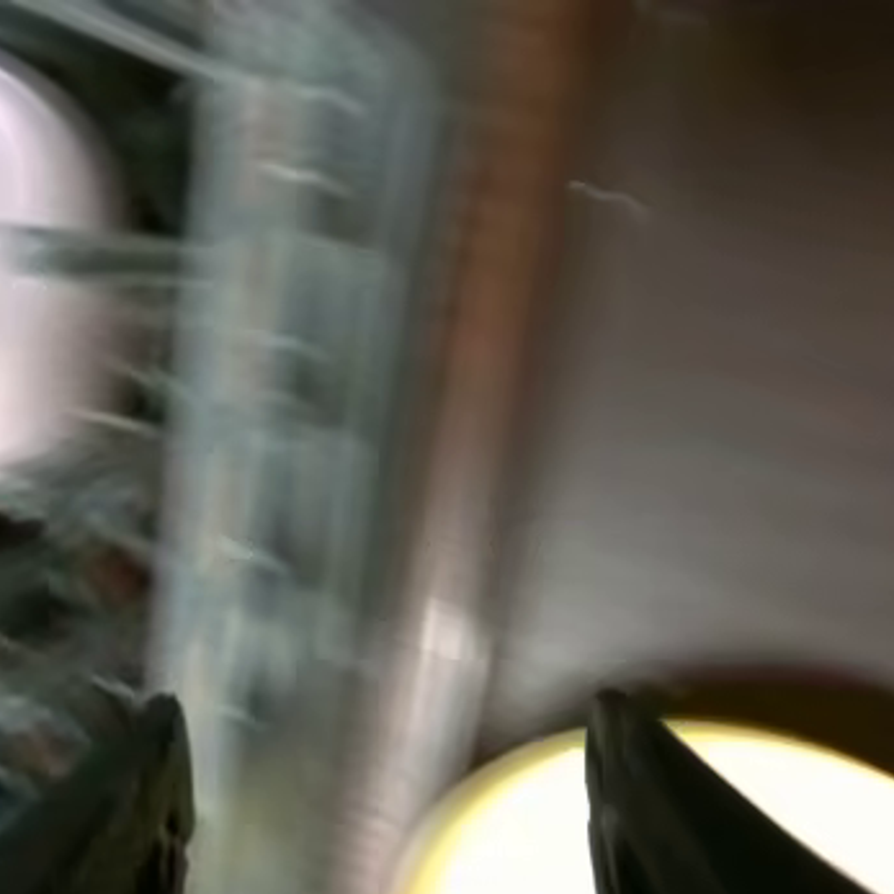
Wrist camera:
(1) For the fingers to point straight at the plate seen at column 843, row 838, how much horizontal and vertical travel is needed (cm)? Write numbers in words.
Solution: right twelve centimetres, down eleven centimetres
(2) Would the gripper still be short of the plate seen at column 843, row 838 after advancing 4 centimetres in the direction it points? Answer yes or no.
Solution: yes
